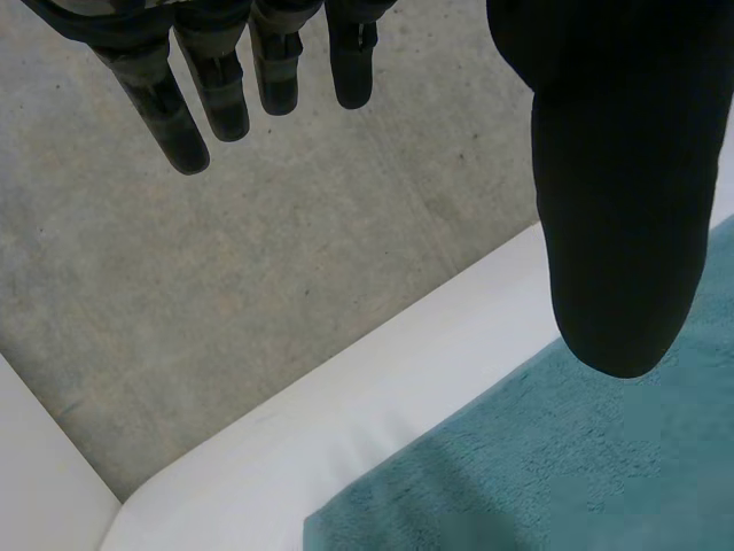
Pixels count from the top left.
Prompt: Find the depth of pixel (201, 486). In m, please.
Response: 0.495 m

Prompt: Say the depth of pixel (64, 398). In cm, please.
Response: 57.7 cm

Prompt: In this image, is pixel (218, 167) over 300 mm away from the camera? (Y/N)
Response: Y

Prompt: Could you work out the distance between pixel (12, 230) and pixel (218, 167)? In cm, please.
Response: 26.0 cm

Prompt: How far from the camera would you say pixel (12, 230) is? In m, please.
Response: 0.549 m

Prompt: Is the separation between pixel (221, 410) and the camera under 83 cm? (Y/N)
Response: Y

